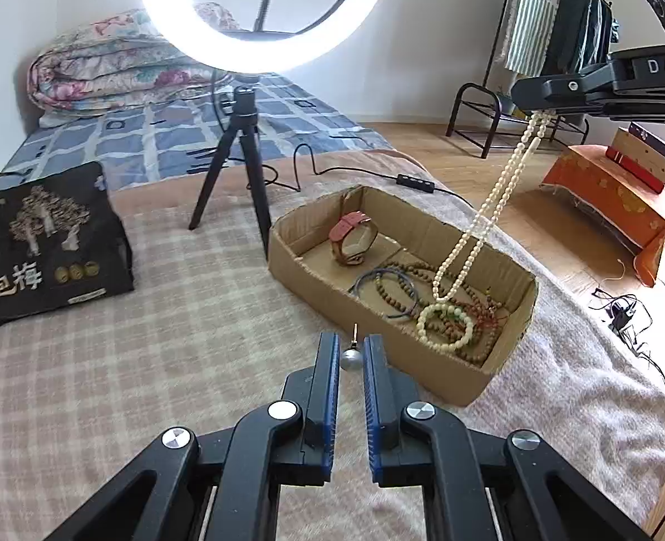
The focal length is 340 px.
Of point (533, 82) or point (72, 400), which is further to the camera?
point (72, 400)

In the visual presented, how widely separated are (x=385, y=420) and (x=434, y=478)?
0.021 meters

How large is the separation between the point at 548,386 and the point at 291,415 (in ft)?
1.119

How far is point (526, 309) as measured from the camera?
0.320m

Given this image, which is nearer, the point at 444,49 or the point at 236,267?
the point at 236,267

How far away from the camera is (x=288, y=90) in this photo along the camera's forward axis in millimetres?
1135

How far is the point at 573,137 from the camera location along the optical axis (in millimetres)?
2490

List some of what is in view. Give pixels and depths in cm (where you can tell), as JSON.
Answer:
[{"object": "dark bangle", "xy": [375, 288]}, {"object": "black snack bag", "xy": [33, 244]}, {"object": "small silver ball earring", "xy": [350, 359]}, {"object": "red-strapped watch", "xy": [354, 237], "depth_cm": 40.6}, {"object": "tripod", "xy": [245, 136], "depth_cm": 34.9}, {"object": "folded quilt", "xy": [114, 66], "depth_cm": 75.3}]

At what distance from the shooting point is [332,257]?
413mm

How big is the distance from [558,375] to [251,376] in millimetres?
330

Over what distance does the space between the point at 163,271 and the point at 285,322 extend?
16.2 centimetres

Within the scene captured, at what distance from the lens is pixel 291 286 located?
1.191ft

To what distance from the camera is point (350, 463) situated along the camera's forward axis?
9.46 inches

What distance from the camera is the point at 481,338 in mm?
338

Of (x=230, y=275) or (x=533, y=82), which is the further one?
(x=230, y=275)

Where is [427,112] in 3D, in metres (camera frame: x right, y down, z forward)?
(0.624, -1.047, 2.052)

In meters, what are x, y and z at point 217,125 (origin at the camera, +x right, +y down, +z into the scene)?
(-0.300, -0.368, 0.791)

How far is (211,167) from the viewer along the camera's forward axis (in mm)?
385
